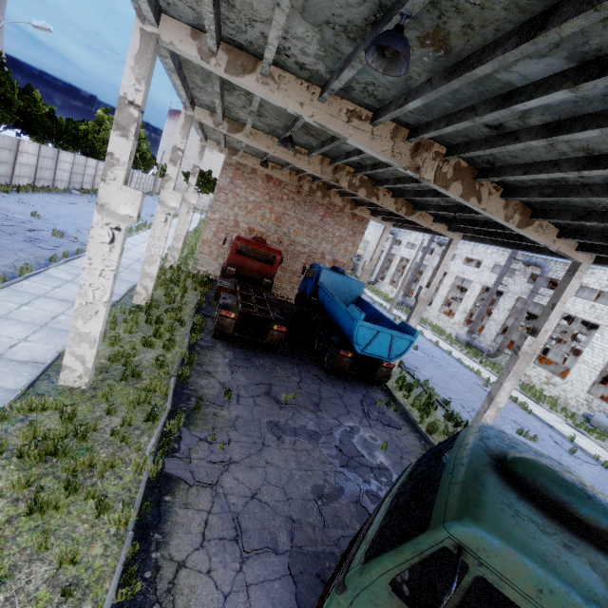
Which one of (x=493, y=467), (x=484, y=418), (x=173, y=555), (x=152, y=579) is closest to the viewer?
(x=493, y=467)

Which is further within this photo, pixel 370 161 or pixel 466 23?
pixel 370 161

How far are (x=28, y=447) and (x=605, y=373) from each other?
212ft

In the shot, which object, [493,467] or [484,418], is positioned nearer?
[493,467]

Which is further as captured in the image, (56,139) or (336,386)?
(56,139)

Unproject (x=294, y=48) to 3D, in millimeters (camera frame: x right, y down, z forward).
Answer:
(-175, -4471, 5328)

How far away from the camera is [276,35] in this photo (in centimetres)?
455

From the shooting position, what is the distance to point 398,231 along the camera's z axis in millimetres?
53906

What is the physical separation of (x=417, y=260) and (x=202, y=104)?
41610 millimetres

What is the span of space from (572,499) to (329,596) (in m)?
2.72

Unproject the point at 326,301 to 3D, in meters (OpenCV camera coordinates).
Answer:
(1.14, -0.12, 15.49)

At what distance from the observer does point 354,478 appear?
792cm

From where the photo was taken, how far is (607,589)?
238 centimetres

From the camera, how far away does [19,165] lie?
2355 cm

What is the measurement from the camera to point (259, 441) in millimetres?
7887

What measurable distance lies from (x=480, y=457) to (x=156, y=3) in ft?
27.7

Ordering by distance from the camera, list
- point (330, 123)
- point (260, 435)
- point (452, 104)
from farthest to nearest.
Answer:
point (260, 435)
point (330, 123)
point (452, 104)

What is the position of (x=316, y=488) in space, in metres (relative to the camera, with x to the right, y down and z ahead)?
(0.30, 4.33, 7.13)

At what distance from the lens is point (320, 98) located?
6297 millimetres

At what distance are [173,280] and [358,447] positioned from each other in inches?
504

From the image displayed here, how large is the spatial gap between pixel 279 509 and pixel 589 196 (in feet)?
29.5

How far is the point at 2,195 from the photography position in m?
20.6

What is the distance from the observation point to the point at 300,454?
26.2 ft
